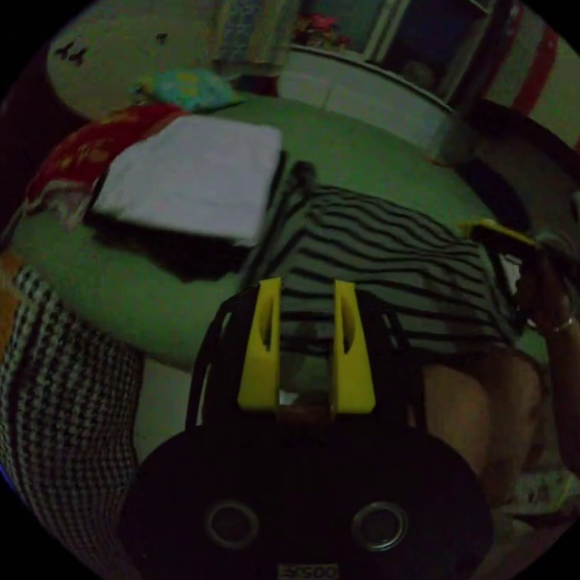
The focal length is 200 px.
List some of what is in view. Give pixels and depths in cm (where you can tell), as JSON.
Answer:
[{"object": "folded white cloth", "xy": [194, 175], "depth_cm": 32.9}, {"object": "houndstooth fabric", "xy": [57, 403]}, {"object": "green bed", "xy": [365, 153]}]

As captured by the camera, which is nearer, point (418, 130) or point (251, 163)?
point (251, 163)

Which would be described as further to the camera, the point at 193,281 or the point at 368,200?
the point at 368,200

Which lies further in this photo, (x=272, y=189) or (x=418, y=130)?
(x=418, y=130)

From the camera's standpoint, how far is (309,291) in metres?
0.344

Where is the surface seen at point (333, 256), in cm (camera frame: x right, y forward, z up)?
(8.7, 39.6, 6.9)

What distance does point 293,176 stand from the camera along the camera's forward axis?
49.3 centimetres

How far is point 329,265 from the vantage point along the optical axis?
1.256 feet

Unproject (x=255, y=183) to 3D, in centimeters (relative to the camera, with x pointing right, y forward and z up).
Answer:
(-7.4, 37.5, 21.5)

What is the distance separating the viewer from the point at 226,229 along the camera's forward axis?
30.0 cm

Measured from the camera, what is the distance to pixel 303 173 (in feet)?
1.607

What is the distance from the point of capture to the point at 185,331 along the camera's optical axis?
30.0 centimetres

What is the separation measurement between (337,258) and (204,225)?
25.5 centimetres

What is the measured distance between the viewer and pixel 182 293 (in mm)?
313

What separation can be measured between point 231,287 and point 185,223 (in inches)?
5.02

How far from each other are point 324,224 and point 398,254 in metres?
0.191

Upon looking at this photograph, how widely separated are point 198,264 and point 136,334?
17.4 cm

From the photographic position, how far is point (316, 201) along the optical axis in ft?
1.528
